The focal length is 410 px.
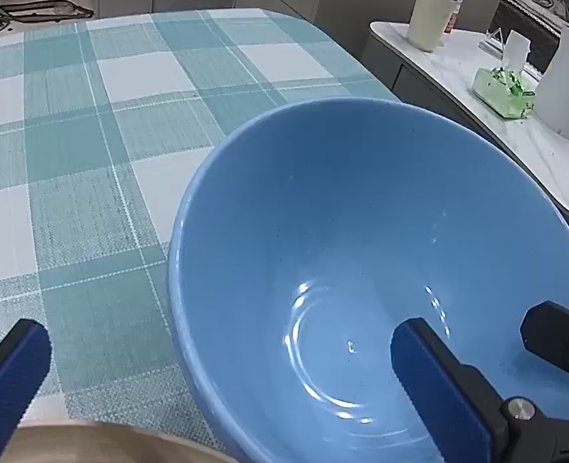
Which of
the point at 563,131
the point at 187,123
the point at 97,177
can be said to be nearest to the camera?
the point at 97,177

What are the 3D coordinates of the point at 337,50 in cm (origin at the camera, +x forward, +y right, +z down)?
(44.6, 6.8, -21.1)

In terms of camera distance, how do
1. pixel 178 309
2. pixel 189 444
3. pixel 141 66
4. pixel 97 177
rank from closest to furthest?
pixel 178 309
pixel 189 444
pixel 97 177
pixel 141 66

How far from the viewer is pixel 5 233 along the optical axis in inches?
7.99

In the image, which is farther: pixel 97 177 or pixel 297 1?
pixel 297 1

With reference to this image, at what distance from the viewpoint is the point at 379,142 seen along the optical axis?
0.590 feet

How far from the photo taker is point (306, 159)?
17.2 cm

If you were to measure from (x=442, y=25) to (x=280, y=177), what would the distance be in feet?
2.45

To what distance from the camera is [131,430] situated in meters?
0.12

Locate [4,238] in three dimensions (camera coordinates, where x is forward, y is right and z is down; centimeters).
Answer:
(20.1, -16.5, 0.7)

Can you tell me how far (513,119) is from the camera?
26.34 inches

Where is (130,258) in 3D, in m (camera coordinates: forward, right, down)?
(0.218, -0.086, 0.016)

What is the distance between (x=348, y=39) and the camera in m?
0.89

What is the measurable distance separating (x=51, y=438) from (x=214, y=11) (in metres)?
0.48

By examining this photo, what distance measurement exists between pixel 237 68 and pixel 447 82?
0.48 m

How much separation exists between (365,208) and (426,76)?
612 millimetres

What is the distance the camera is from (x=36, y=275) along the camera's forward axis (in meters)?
0.19

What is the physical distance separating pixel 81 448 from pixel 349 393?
0.11m

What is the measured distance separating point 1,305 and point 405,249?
213 millimetres

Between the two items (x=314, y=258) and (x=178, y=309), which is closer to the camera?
(x=178, y=309)

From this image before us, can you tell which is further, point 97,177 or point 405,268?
point 97,177

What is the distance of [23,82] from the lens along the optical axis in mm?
292

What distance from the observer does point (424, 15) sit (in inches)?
27.68
